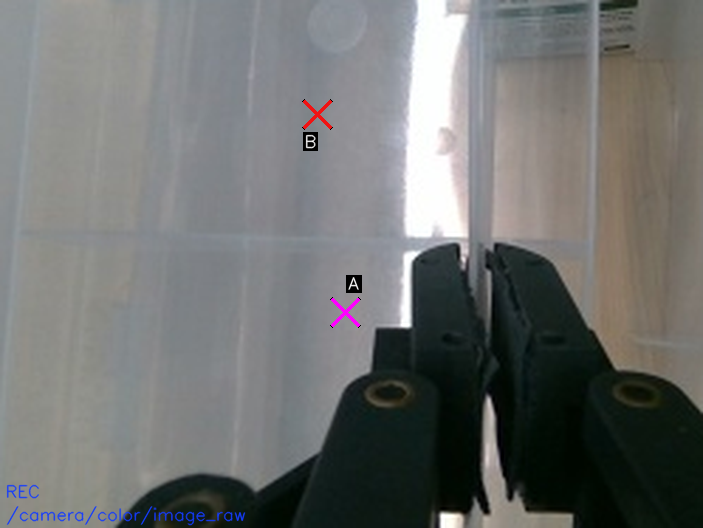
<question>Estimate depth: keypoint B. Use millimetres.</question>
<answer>~196 mm</answer>
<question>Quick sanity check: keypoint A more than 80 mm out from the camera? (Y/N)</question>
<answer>Y</answer>
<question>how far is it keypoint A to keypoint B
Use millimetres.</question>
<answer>~63 mm</answer>
